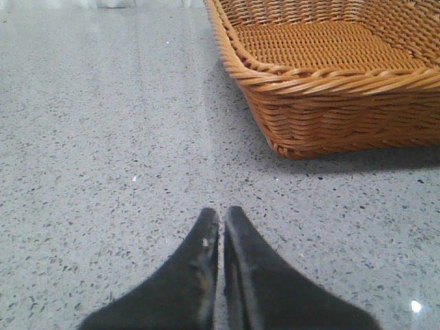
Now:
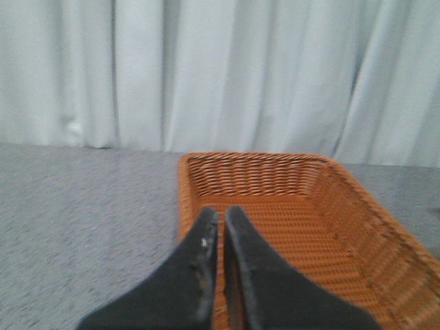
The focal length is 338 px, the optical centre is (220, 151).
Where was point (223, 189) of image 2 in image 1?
[256, 19]
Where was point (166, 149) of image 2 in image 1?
[187, 4]
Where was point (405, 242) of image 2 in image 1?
out of view
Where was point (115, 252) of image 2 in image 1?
[141, 73]
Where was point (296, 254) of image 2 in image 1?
[348, 61]
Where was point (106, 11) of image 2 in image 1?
out of view
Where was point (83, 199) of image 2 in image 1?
[102, 41]
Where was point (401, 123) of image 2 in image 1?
out of view
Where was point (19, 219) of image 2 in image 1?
[36, 56]
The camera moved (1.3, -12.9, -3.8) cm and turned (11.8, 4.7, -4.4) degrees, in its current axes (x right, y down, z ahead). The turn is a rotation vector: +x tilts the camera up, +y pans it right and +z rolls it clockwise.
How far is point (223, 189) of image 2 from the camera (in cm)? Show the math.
Same point in image 1: (256, 19)
Lens distortion: small
Corrected for the turn = (256, 19) rotated by (-11.8, -4.7, 4.4) degrees = (234, 97)
Shift in y = 97 - 189 = -92 px
Pixels from centre = 97 - 151 = -54 px
Depth = (focal length · move down - pixels from centre · move ahead) / shift = (338 · (-12.9) - (-54) · (-3.8)) / (-92) = (-4360.2 - 205.2) / (-92) = -4565.4 / (-92) = 49.6 cm
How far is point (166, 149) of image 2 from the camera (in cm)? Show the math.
Same point in image 1: (187, 4)
Lens distortion: small
Corrected for the turn = (187, 4) rotated by (-11.8, -4.7, 4.4) degrees = (170, 77)
Shift in y = 77 - 149 = -72 px
Pixels from centre = 77 - 151 = -74 px
Depth = (focal length · move down - pixels from centre · move ahead) / shift = (338 · (-12.9) - (-74) · (-3.8)) / (-72) = (-4360.2 - 281.2) / (-72) = -4641.4 / (-72) = 64.5 cm
